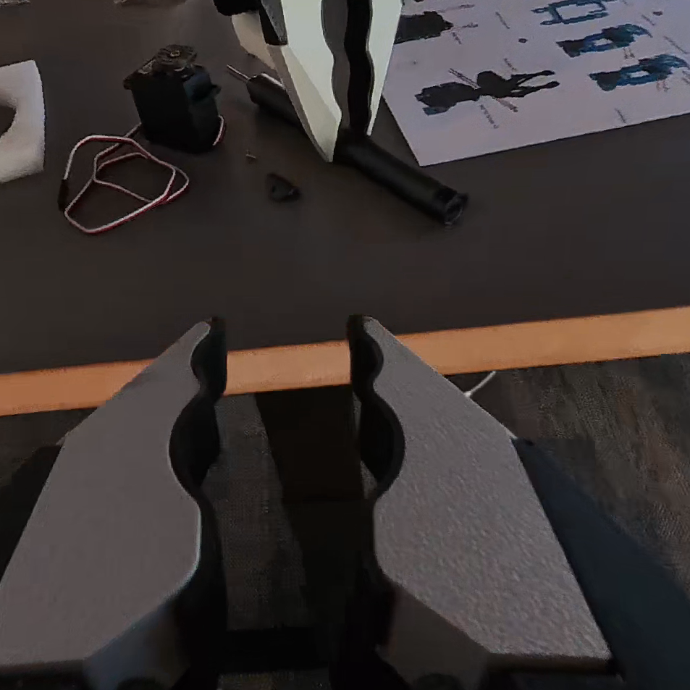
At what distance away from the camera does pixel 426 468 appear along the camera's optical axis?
0.292 ft

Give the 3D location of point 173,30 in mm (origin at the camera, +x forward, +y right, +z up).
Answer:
(416, -126, 223)

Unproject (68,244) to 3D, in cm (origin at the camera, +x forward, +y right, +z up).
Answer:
(27.6, -13.7, 4.9)

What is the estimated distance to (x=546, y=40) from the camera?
36.9 cm

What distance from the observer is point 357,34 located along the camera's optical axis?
276 millimetres

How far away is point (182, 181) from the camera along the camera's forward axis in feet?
0.993

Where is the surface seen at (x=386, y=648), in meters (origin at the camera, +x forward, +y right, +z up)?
(0.073, 0.005, -0.038)

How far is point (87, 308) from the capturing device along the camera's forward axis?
0.248 m

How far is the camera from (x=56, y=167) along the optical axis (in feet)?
1.039

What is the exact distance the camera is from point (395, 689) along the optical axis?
754 mm

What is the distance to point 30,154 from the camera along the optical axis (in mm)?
306

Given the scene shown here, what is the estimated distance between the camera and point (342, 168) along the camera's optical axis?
0.302 metres
